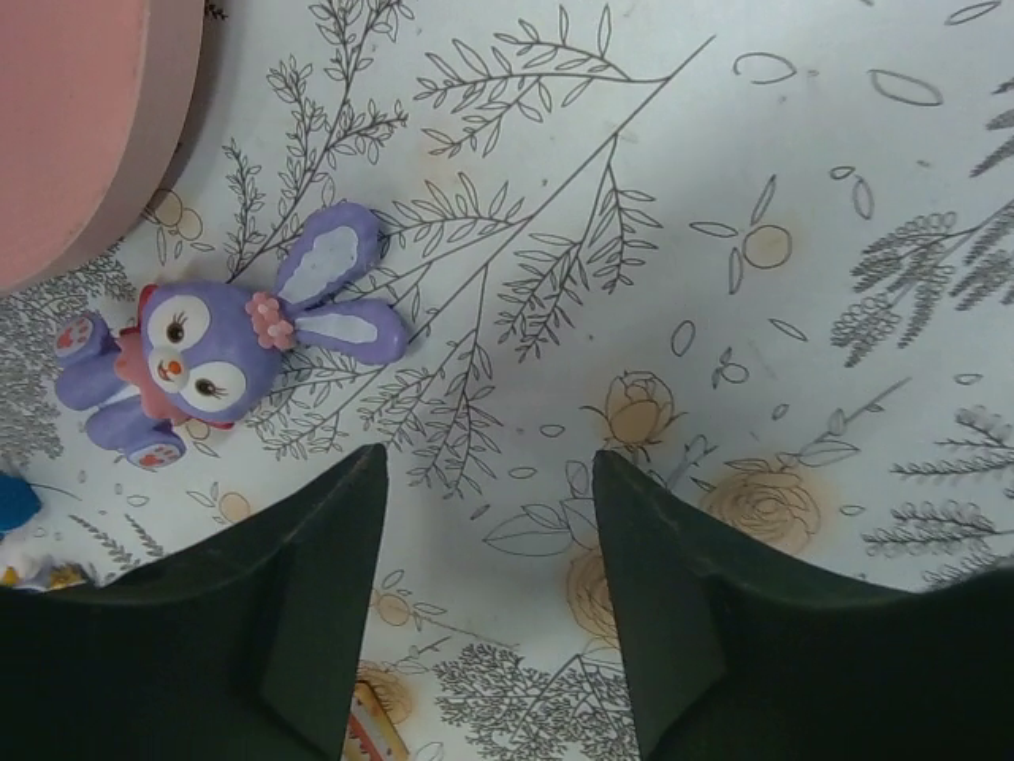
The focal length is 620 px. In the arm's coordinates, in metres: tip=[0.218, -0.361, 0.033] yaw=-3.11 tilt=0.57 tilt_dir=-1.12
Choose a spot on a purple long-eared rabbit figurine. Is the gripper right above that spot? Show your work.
Purple long-eared rabbit figurine: pixel (198, 357)
Spot straight below the gripper: (503, 437)
Offset right in the picture ≈ -0.067 m
Offset up in the picture ≈ 0.025 m
Picture right, in the arm's axes = (cos(yaw), sin(yaw)) = (cos(-3.11), sin(-3.11)) = (-1.000, -0.032)
Picture up, in the arm's axes = (-sin(yaw), cos(yaw)) = (0.032, -1.000)
Move = offset right × picture right + offset up × picture up = -0.067 × (-1.000, -0.032) + 0.025 × (0.032, -1.000) = (0.068, -0.023) m
New position = tip + move = (0.218, -0.361) + (0.068, -0.023) = (0.286, -0.384) m
Length of the move = √(0.068² + (-0.023)²) = 0.072 m
Lined up (within 0.02 m)? 0.072 ≥ 0.02, so no
